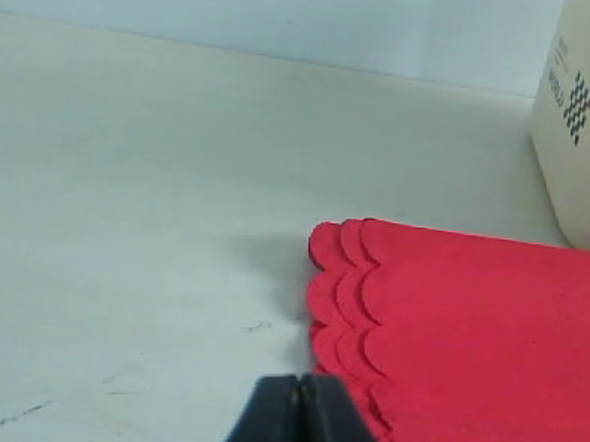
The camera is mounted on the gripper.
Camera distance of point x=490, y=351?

36.0cm

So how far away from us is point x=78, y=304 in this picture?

37.0cm

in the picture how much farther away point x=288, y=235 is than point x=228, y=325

7.0cm

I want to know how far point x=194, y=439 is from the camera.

31.2cm

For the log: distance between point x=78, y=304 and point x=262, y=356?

9.7cm

